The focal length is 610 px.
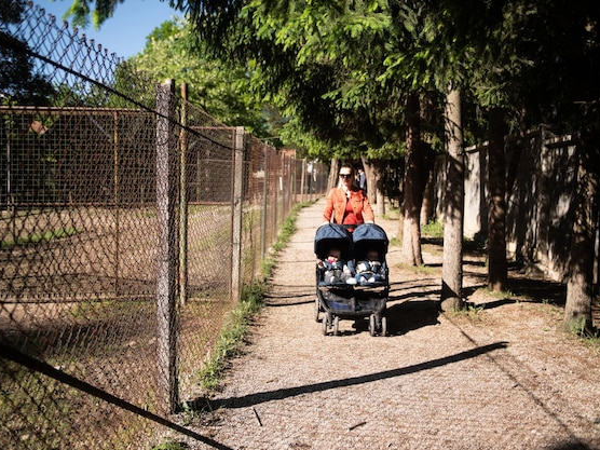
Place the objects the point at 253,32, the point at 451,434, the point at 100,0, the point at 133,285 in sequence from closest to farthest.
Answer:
1. the point at 100,0
2. the point at 451,434
3. the point at 133,285
4. the point at 253,32

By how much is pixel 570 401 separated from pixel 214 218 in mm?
4274

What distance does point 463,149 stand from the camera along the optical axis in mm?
8177

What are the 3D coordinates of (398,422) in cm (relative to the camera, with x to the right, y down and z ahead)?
(74, 147, 457)

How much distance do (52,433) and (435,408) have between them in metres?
2.83

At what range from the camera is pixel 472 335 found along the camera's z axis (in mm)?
7142

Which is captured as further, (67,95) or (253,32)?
(253,32)

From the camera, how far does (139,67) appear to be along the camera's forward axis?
990 inches

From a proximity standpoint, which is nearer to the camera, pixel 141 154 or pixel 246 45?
pixel 141 154

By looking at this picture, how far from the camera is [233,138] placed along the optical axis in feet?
25.9

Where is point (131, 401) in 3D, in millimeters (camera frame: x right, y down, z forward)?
(-1132, 1186, 4068)

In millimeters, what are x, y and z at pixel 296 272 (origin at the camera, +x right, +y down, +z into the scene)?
(-74, 915, 11759)

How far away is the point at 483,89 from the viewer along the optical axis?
7593 mm

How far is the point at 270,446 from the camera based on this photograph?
13.4 feet

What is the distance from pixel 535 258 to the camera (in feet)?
38.6

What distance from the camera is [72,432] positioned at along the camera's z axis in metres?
3.88

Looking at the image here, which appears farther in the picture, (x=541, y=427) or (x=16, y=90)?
(x=541, y=427)

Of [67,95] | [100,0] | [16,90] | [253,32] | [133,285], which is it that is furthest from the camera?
[253,32]

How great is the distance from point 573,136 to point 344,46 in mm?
5731

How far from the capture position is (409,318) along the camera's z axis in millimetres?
8018

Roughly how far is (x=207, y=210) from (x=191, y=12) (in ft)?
8.28

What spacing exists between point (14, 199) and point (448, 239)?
19.7 feet

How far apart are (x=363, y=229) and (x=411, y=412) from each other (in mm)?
2918
